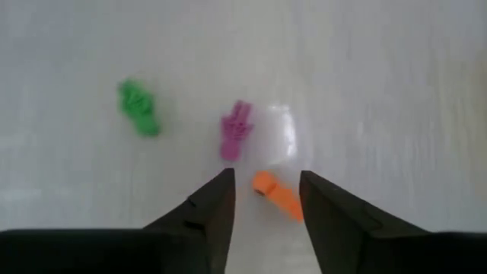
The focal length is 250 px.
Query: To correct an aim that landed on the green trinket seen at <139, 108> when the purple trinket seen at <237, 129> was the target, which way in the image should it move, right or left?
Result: right
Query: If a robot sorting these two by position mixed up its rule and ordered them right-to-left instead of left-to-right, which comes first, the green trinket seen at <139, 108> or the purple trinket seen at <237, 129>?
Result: the purple trinket
